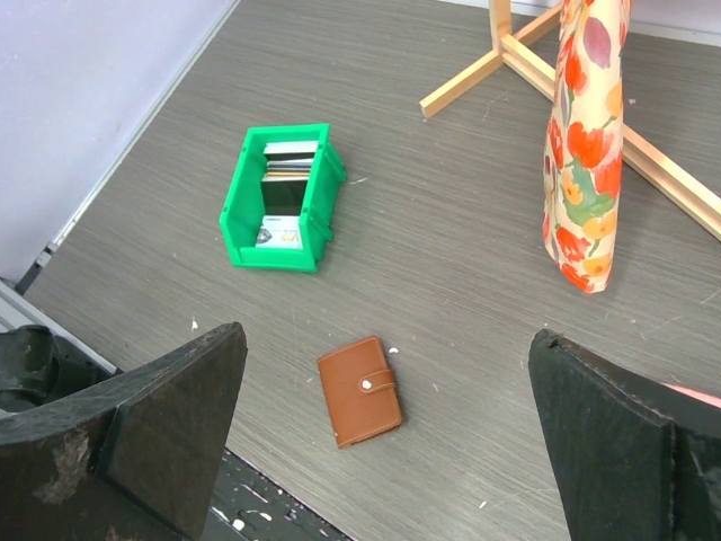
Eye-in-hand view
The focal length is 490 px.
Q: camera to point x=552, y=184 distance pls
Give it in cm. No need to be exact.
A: Approximately 40 cm.
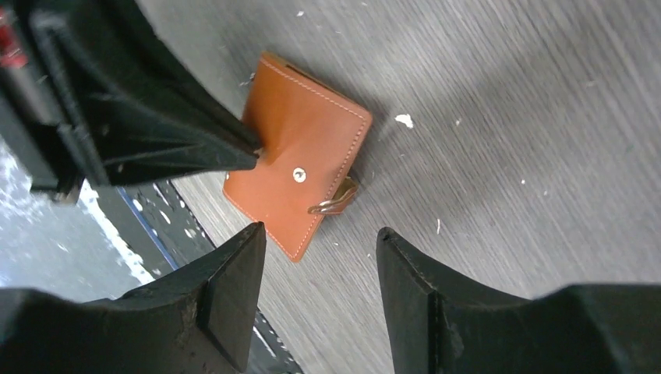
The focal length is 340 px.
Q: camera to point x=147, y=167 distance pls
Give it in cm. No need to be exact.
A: Approximately 18 cm.
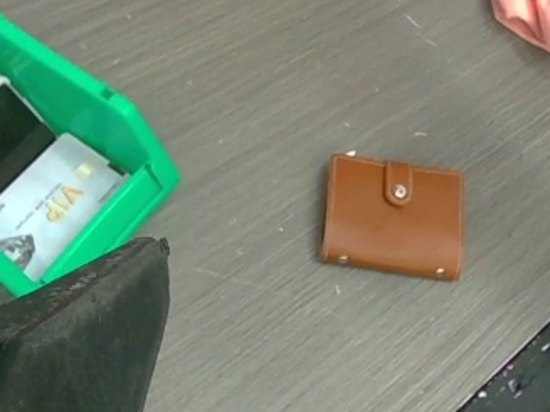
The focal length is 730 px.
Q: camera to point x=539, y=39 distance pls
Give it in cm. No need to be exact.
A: Approximately 63 cm.
